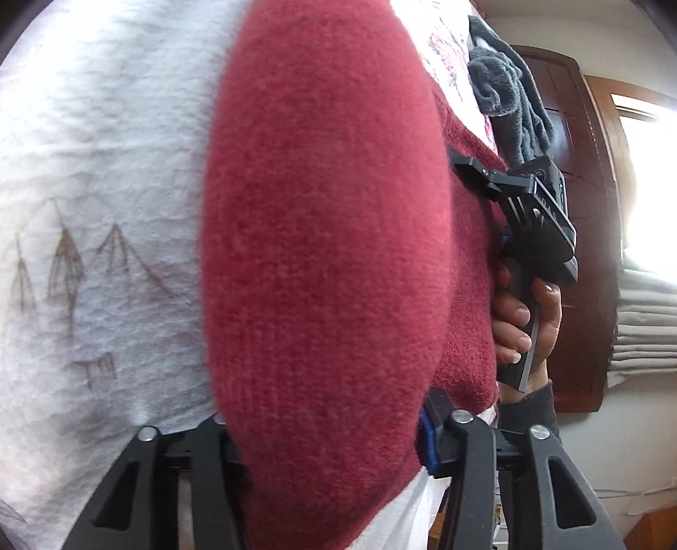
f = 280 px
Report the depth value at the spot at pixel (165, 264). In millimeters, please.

70 mm.

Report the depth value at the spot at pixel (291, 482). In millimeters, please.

59 mm.

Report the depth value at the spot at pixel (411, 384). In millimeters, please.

73 mm.

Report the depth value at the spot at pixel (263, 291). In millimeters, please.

67 mm.

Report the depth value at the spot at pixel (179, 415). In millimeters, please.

73 mm.

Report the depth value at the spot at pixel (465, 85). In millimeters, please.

351 mm.

